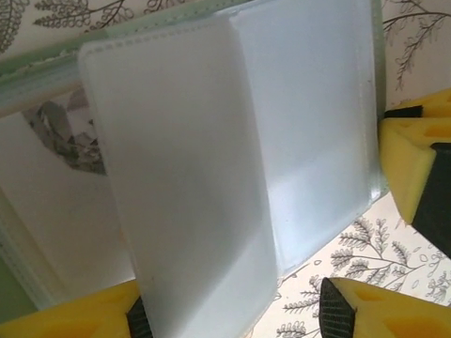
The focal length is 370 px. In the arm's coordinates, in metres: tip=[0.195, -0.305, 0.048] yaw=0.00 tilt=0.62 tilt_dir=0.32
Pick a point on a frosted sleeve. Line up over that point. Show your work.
Frosted sleeve: pixel (185, 199)
Spot straight below the gripper: (213, 269)
Gap right in the image ≈ -0.007 m
Gap up in the image ≈ 0.023 m
Image right, in the arm's axes = (cos(yaw), sin(yaw)) = (cos(0.00), sin(0.00)) = (1.000, 0.000)
Image up, in the arm's axes = (-sin(yaw), cos(yaw)) = (0.000, 1.000)
Move = gap right × image right + gap up × image up = -0.007 × (1.000, 0.000) + 0.023 × (0.000, 1.000) = (-0.007, 0.023) m
New position = tip + move = (0.195, -0.305) + (-0.007, 0.023) = (0.188, -0.282) m
Length of the move = √((-0.007)² + 0.023²) = 0.024 m
Already lined up (within 0.02 m)? 0.024 ≥ 0.02, so no
